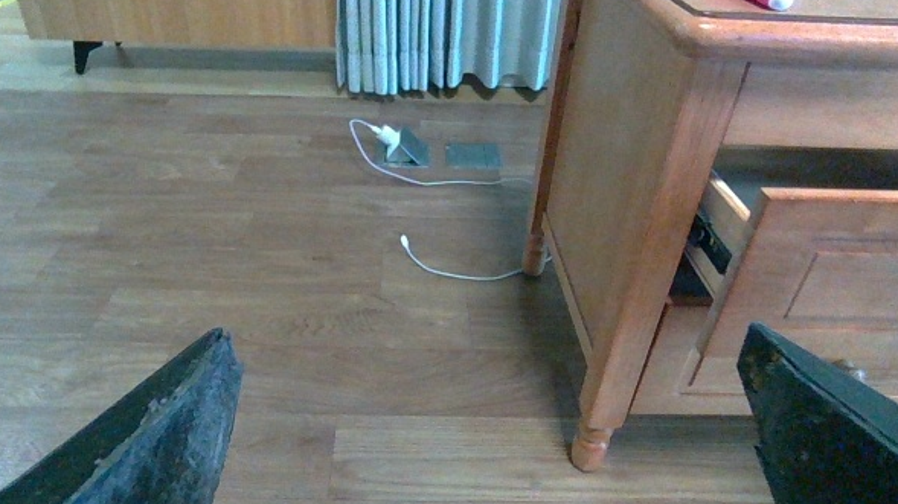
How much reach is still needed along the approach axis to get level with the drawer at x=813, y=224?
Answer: 27.4 cm along the approach axis.
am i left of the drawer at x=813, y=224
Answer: Yes
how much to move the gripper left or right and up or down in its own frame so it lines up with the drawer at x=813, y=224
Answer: Move the gripper 25.3 cm to the right and 12.8 cm down.
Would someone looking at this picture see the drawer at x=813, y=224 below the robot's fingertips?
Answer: No.
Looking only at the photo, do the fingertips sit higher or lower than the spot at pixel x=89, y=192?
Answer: In the photo, the fingertips appear lower than the spot at pixel x=89, y=192.
